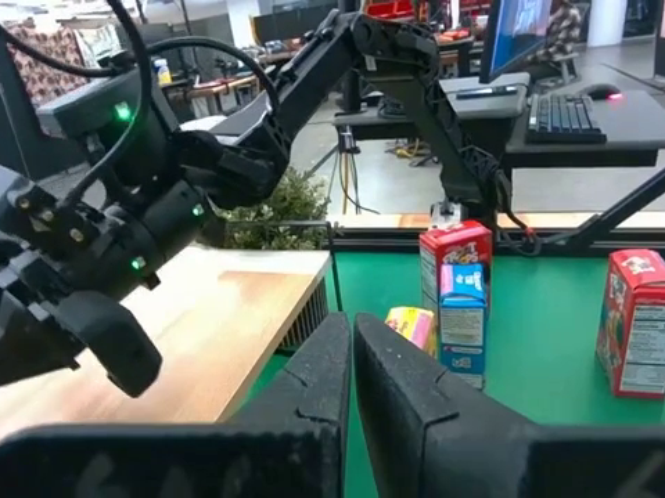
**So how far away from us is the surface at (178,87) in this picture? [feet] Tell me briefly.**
Its depth is about 13.9 feet.

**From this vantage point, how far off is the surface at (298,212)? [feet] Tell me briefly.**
It's roughly 1.7 feet from the lens.

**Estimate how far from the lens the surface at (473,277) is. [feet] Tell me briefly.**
Maybe 1.4 feet.

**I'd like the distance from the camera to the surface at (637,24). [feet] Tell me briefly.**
17.6 feet or so.

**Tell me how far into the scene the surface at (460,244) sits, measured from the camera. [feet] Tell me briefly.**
Roughly 1.7 feet.

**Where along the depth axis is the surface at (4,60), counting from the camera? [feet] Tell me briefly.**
Roughly 15.1 feet from the viewpoint.

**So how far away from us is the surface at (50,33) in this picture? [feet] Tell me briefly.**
The depth is 16.0 feet.

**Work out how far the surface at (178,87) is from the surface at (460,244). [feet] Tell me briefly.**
14.2 feet

